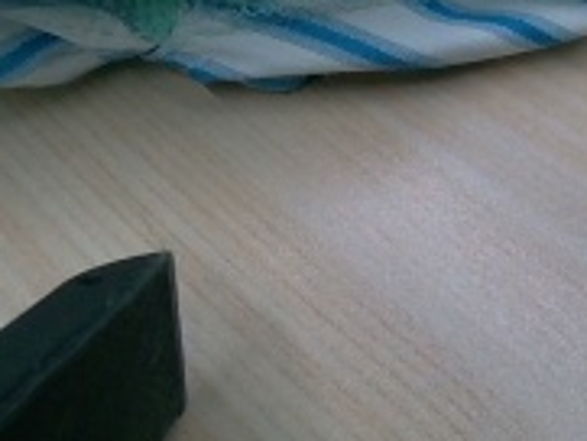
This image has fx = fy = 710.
Input: What's the depth to the spot at (309,338)?
Options: 50mm | 104mm
Output: 104mm
Input: How much is the distance from the spot at (121,306) to the spot at (141,280)?
Output: 4mm
Input: Range to the spot at (585,186)?
Options: 63mm | 107mm
Output: 107mm
Input: Quick sanity check: the spot at (121,283) more than 200mm out from the camera?
Options: Yes | No
Output: No
Input: Guess how far the spot at (160,30) is from the lens.
Options: 82mm | 185mm | 124mm | 278mm
Output: 124mm
